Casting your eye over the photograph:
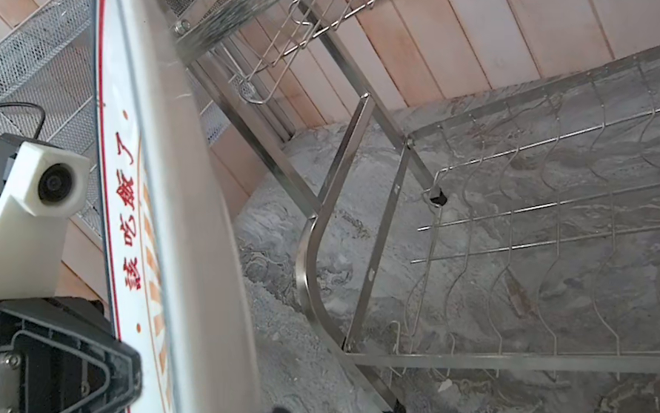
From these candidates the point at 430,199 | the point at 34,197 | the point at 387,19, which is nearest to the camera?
the point at 34,197

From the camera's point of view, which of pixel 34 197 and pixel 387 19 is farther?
pixel 387 19

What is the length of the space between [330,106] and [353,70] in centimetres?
40.7

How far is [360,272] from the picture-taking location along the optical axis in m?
0.581

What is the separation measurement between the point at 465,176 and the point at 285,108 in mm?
474

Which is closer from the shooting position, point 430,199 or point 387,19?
point 430,199

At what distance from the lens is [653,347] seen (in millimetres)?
372

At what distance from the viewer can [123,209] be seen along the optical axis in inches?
6.97

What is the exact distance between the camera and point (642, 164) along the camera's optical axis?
471 millimetres

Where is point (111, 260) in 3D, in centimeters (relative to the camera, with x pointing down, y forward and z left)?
(2.1, 20.1, 9.4)

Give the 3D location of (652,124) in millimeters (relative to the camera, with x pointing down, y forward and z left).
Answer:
(-72, 495, -279)

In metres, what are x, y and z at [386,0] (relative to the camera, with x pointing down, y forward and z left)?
(-0.270, 0.691, -0.072)

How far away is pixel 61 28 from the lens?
2.071 ft

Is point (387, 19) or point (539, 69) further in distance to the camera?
point (387, 19)

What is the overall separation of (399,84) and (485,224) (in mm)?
326

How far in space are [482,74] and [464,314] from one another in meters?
0.357

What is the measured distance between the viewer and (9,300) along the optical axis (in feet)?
0.690

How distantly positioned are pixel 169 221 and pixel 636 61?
1.530ft

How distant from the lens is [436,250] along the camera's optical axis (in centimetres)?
53.7

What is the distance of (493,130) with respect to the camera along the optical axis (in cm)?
61.7

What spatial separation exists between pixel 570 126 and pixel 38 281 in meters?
0.511

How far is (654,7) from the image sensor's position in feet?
1.796

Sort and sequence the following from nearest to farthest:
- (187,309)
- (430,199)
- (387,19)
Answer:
(187,309) < (430,199) < (387,19)
